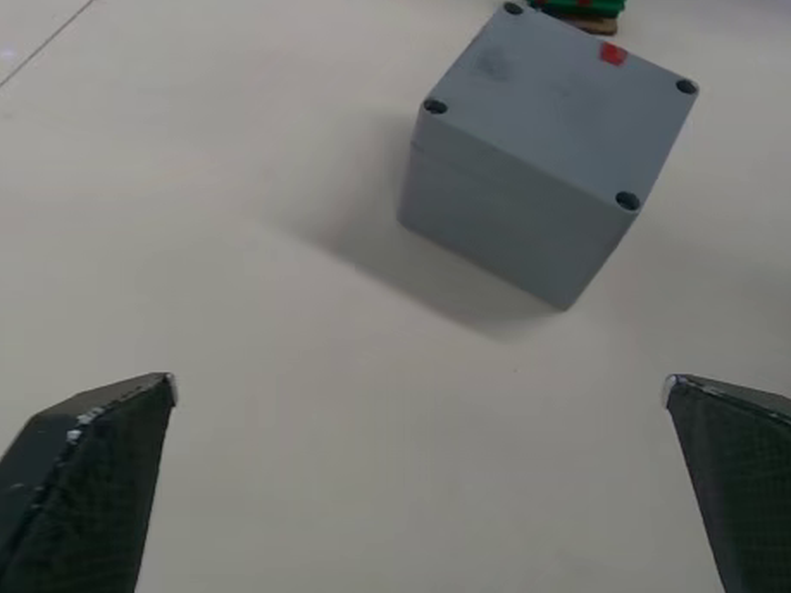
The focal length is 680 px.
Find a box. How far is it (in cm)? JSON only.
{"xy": [548, 154], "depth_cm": 22.1}
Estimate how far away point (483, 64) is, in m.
0.238
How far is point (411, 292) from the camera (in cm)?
25.5
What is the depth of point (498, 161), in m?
0.224
